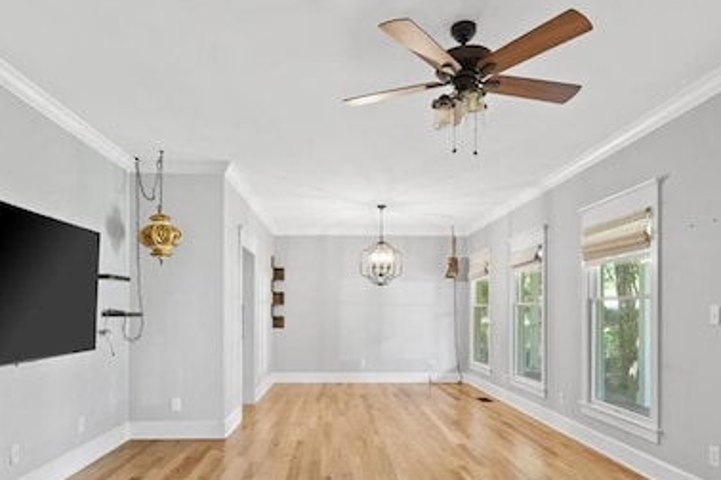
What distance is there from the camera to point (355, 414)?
6184 mm

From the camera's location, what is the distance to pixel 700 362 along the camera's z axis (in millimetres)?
3417

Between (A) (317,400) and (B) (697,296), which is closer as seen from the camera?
(B) (697,296)

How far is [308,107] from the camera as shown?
149 inches

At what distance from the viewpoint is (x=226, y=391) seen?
16.4ft

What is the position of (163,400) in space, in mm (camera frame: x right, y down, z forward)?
(-1883, 1544, 4858)

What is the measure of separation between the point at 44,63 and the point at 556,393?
5253 mm

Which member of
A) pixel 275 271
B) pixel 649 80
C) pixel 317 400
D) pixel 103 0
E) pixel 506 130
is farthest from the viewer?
pixel 275 271

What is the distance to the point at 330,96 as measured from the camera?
3.59 m

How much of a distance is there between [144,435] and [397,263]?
5.03 m

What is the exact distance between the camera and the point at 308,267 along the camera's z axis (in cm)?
907

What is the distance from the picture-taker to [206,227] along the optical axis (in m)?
5.08

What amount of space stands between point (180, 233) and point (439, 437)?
123 inches

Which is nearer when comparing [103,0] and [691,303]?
[103,0]

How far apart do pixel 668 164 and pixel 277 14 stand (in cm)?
290

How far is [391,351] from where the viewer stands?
9.01 metres

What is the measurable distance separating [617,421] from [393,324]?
16.6 ft

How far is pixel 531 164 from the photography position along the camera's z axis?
531 centimetres

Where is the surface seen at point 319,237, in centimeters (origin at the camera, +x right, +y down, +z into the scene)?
(-71, -1, 914)

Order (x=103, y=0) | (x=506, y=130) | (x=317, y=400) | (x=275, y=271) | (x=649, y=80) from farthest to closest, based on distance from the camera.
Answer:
(x=275, y=271) → (x=317, y=400) → (x=506, y=130) → (x=649, y=80) → (x=103, y=0)

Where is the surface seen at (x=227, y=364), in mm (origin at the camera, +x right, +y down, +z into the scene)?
(-1308, 1241, 5075)

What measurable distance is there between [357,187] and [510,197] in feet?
6.49

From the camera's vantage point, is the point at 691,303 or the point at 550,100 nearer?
the point at 550,100
